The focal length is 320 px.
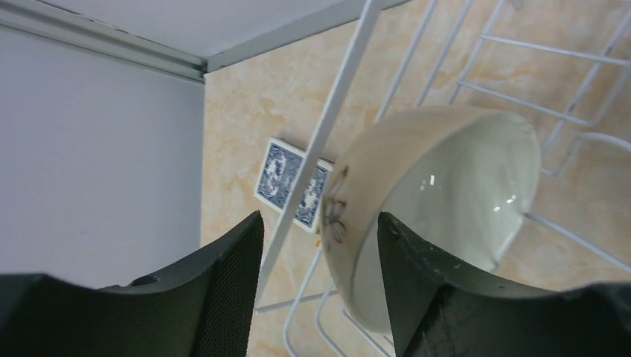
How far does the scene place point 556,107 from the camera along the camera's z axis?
7.51 inches

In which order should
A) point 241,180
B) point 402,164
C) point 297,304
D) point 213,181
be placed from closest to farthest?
point 402,164 < point 297,304 < point 241,180 < point 213,181

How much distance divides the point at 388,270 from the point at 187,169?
41.8 centimetres

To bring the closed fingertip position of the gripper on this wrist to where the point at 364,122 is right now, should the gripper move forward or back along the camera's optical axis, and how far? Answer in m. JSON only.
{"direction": "forward", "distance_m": 0.126}

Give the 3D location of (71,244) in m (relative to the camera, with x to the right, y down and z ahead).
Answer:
(-0.289, 0.076, 0.369)

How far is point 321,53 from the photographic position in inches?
12.19

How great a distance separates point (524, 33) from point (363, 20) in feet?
0.418

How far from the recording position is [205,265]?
85mm

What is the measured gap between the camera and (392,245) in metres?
0.116

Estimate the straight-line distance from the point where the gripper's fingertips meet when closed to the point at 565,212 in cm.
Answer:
14.9

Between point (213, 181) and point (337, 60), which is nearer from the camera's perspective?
point (337, 60)

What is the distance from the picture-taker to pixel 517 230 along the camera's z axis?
0.661 feet

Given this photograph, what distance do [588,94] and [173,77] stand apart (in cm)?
46.8

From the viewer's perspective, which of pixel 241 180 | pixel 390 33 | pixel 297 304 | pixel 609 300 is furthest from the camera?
pixel 241 180

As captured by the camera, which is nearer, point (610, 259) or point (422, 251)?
point (422, 251)

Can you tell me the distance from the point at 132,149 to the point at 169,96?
9.3 cm

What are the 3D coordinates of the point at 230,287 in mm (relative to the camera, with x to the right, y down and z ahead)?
(-27, 32, 94)

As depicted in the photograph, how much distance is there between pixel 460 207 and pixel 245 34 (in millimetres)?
316

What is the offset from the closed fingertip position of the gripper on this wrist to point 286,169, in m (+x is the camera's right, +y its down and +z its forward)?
(-0.033, -0.028, 0.159)

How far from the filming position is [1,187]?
32.4cm

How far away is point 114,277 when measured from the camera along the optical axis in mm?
403

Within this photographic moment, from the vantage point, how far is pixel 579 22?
0.186 m

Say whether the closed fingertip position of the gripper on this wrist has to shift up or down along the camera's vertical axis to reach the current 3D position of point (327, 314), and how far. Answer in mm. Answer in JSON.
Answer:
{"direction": "down", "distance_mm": 107}

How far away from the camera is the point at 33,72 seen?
342 millimetres

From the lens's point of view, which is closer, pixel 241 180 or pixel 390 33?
pixel 390 33

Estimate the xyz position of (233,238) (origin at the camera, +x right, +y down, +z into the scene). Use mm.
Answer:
(-30, 20, 109)

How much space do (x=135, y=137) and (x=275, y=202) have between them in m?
0.238
